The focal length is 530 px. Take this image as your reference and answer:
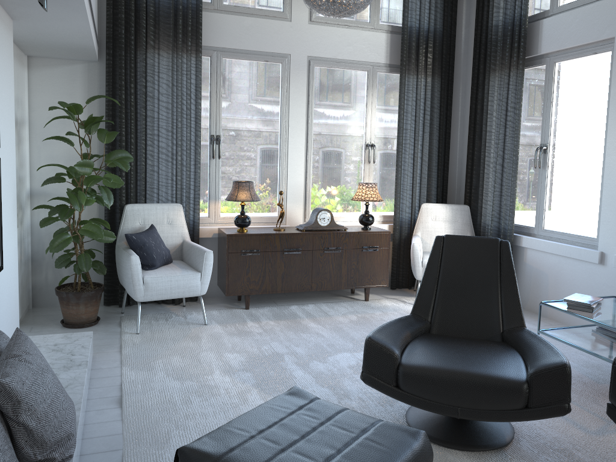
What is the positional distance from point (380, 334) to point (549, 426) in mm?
908

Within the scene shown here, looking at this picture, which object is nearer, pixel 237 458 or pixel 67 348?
pixel 237 458

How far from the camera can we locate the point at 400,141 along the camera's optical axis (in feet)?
15.9

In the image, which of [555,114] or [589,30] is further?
[555,114]

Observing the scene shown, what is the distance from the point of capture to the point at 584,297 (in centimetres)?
302

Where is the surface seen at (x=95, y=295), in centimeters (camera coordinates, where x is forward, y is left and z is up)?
(365, 146, -59)

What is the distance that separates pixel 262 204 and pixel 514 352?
8.91 feet

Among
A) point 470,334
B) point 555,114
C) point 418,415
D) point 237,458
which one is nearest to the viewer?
point 237,458

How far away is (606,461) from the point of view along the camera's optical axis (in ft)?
7.13

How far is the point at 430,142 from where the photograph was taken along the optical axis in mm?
4965

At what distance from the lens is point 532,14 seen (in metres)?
4.44

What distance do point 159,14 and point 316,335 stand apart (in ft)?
8.74

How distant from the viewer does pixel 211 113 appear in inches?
173

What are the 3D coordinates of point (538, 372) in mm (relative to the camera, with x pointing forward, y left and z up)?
(2048, -886, -626)

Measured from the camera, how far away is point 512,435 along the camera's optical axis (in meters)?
2.32

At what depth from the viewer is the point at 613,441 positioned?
2.32 meters

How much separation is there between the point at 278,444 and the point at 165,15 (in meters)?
3.49

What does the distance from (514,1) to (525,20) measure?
0.78 feet

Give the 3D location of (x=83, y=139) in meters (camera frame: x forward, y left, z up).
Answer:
(3.56, 1.50, 0.47)

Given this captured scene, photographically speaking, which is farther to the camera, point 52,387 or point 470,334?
point 470,334

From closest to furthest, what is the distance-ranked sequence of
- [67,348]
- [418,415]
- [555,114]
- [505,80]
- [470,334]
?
[418,415] < [470,334] < [67,348] < [555,114] < [505,80]

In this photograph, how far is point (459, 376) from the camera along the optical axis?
2.13 metres

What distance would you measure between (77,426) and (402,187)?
11.6 feet
